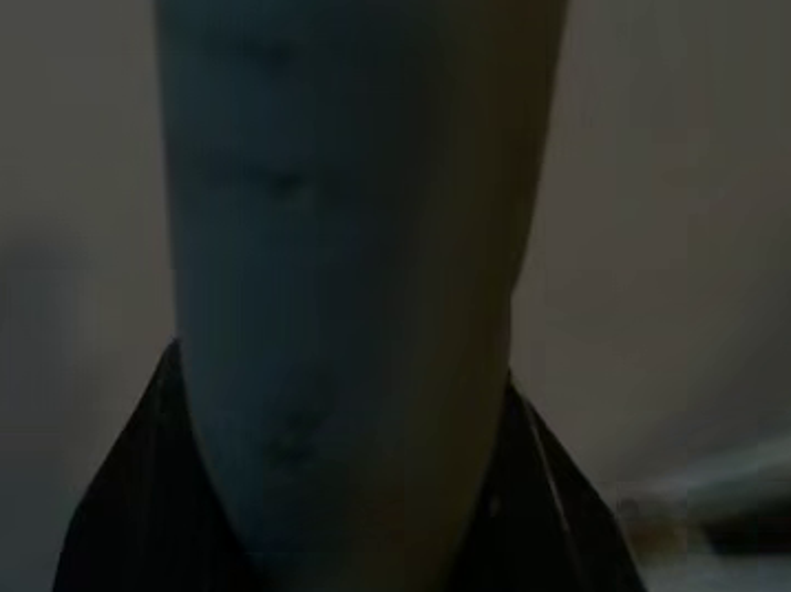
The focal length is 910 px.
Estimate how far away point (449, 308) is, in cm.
5.9
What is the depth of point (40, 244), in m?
0.29
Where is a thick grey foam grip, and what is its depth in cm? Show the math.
Pixel: (347, 224)
Endpoints: (171, 233), (524, 245)
Span in the image = sqrt((524 - 171)**2 + (245 - 233)**2) = 353 px
Actual span ~ 2.4 cm
Depth = focal length * actual span / span in the image = 910 * 2.4 / 353 = 6.2 cm
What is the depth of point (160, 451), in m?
0.07
